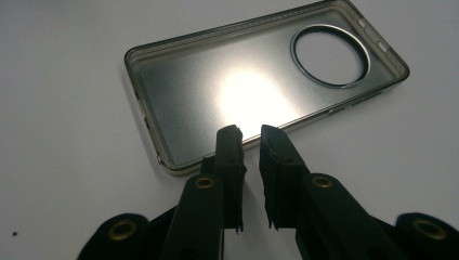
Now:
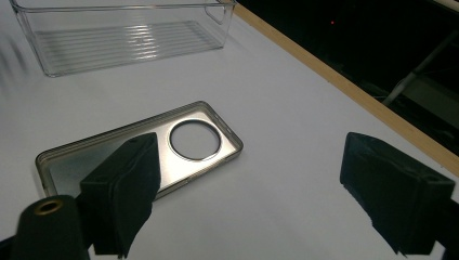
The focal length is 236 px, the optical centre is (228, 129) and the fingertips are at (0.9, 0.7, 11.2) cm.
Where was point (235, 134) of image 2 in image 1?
[394, 51]
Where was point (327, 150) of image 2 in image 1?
out of view
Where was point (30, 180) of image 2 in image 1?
[119, 84]
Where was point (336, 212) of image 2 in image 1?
out of view
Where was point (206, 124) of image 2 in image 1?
[342, 34]
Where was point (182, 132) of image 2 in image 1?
[309, 44]
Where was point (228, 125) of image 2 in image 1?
[383, 36]
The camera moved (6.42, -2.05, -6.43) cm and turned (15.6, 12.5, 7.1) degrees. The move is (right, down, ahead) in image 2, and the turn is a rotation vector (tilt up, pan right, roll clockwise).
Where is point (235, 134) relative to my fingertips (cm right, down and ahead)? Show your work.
In image 1: (394, 51)
Lens distortion: small
With the camera's turn undone = (394, 51) rotated by (-15.6, -12.5, -7.1) degrees = (315, 109)
Shift in x = 315 - 235 = 80 px
Pixels from centre = 315 - 228 = 87 px
Depth = (focal length · move right - pixels from centre · move ahead) / shift = (236 · 6.42 - 87 · (-6.43)) / 80 = (1515.12 - (-559.41)) / 80 = 2074.53 / 80 = 25.9 cm
Right of the camera = (x - centre x) · depth / focal length = (235 - 228) · 25.9 / 236 = 0.8 cm
Down from the camera = (y - centre y) · depth / focal length = (134 - 129) · 25.9 / 236 = 0.5 cm
From the fingertips = (right, down, depth) - fingertips = (0.8, 0.5, 25.9) - (0.9, 0.7, 11.2) = (-0.1, -0.2, 14.7) cm
Between the fingers? no
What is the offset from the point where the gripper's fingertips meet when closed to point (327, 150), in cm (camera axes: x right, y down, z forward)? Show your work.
In image 1: out of view, so can't triangulate
Estimated depth ≈ 28.6 cm
Right of the camera = (x - centre x) · depth / focal length = (327 - 228) · 28.6 / 236 = 12.0 cm
Down from the camera = (y - centre y) · depth / focal length = (150 - 129) · 28.6 / 236 = 2.5 cm
From the fingertips = (right, down, depth) - fingertips = (12.0, 2.5, 28.6) - (0.9, 0.7, 11.2) = (11.1, 1.8, 17.4) cm
Between the fingers? no
